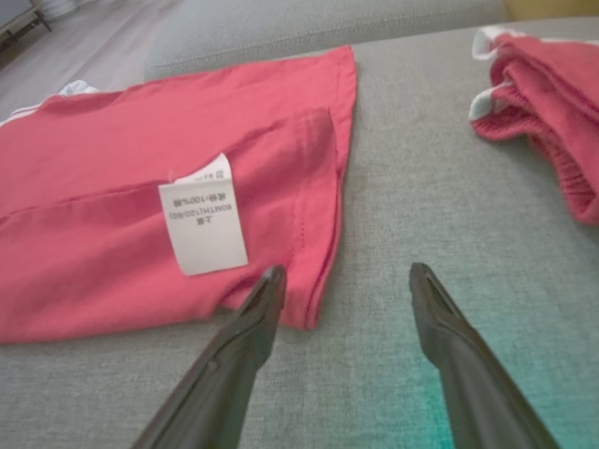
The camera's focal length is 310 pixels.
The white care label @ [199, 203]: how wide (millimeters)? Just the number.
26
What is the real-world size of the white care label @ [199, 203] at its longest (millimeters)? Just the number.
38
